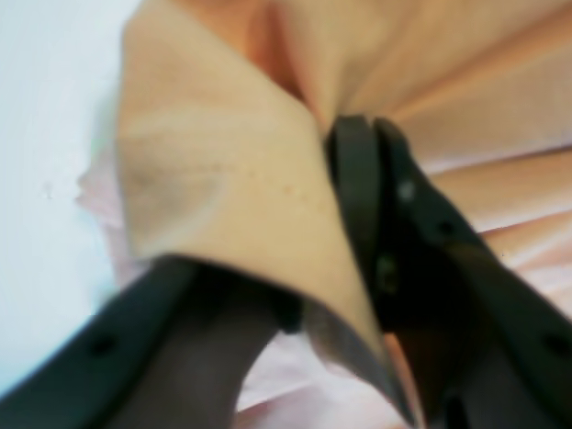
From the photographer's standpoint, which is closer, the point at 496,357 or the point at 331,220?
the point at 496,357

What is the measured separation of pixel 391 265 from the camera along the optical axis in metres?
0.10

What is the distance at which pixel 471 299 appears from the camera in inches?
2.81

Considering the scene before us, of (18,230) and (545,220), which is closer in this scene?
(545,220)

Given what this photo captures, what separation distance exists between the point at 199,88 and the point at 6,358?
156mm

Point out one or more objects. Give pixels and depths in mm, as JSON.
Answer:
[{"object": "T-shirt", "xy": [565, 75], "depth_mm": 115}]

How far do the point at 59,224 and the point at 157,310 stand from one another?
132mm

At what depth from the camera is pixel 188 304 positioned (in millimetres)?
77

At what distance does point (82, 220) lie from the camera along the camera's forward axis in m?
0.18

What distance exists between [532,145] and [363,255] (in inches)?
2.34

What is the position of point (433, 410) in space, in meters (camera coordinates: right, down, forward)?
(0.026, 0.034, 0.088)

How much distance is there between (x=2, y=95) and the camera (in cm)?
18.7

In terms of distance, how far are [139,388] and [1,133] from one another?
162 mm

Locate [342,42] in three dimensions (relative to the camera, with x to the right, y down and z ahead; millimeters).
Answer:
(15, -44, 125)

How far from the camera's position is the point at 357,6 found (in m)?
0.12

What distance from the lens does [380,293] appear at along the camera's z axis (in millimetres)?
100

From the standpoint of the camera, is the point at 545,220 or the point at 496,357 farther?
the point at 545,220

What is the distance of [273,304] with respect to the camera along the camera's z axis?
10.4 centimetres
